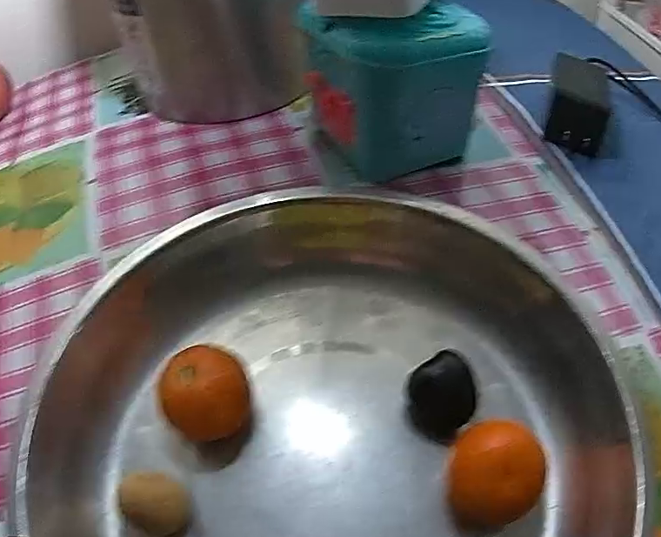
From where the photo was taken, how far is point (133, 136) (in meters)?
0.327

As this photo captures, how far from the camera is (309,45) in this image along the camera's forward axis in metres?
0.261

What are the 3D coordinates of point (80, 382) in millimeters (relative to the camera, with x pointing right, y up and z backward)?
(-98, -42, -190)

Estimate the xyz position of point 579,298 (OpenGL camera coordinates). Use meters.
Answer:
(0.100, -0.007, -0.199)

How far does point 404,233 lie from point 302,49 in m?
0.164

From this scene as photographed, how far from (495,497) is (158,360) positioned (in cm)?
14.5

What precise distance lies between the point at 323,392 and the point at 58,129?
0.911 ft

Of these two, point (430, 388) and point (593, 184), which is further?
point (593, 184)

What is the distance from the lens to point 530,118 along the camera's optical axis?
0.333 meters

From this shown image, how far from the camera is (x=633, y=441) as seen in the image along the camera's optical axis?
163 millimetres

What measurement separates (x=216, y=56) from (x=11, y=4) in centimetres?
22.2

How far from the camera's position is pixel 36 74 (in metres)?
0.402

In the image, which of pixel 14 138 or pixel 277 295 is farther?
pixel 14 138

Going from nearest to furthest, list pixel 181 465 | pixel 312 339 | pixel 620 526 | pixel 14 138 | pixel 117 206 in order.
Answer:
pixel 620 526 < pixel 181 465 < pixel 312 339 < pixel 117 206 < pixel 14 138

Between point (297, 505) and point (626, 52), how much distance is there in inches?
19.14

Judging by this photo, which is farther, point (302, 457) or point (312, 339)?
point (312, 339)

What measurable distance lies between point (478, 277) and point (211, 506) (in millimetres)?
144

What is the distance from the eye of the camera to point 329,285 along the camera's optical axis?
23.8cm

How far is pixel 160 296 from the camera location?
8.64 inches

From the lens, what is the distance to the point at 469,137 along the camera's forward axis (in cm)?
29.3

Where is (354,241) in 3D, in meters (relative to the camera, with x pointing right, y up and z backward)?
(0.011, 0.012, -0.237)

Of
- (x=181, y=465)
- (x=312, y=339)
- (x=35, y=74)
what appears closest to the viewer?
(x=181, y=465)

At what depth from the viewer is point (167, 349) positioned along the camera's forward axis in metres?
0.218
